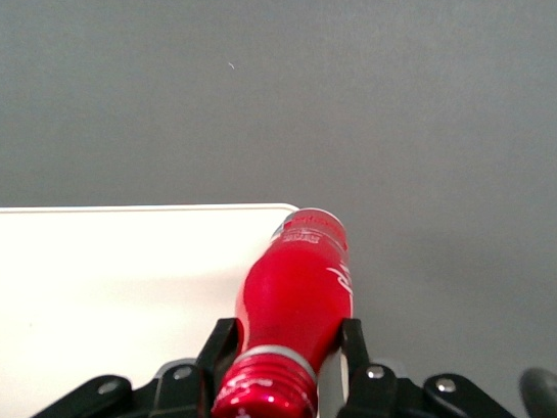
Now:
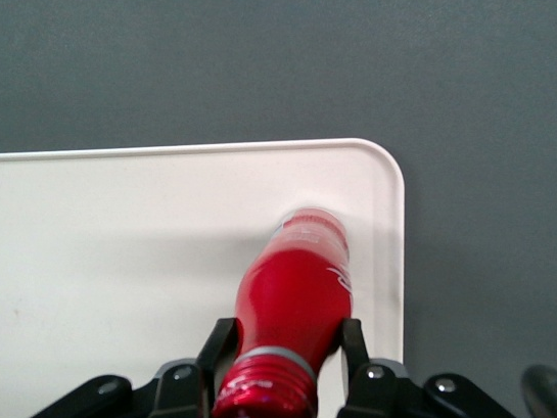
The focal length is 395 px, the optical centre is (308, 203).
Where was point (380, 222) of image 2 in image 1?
hidden
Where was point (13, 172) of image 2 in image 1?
[37, 222]
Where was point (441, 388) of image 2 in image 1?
on the gripper
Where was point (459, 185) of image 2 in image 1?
[352, 236]
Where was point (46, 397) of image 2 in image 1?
[46, 394]
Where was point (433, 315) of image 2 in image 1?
hidden
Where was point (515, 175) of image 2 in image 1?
[388, 230]
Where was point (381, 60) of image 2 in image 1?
[299, 154]
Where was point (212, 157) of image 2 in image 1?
[183, 215]
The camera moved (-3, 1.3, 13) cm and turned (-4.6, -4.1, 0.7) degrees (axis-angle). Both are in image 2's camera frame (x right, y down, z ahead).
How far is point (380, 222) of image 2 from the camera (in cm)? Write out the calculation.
In image 1: hidden, so can't triangulate
Depth ≈ 27.7 cm
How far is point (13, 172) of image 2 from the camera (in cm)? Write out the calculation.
In image 1: (37, 222)
Lens distortion: small
With the camera's turn undone = (37, 222) rotated by (4.6, 4.1, -0.7) degrees = (77, 193)
Parallax in x = 77 − 13 = 64 px
Pixels from centre = 77 − 308 = -231 px
Depth = (focal length × move right − pixels from centre × move ahead) ÷ parallax = (395 × (-3) − (-231) × 13) ÷ 64 = (-1185 − (-3003)) ÷ 64 = 1818 ÷ 64 = 28.4 cm
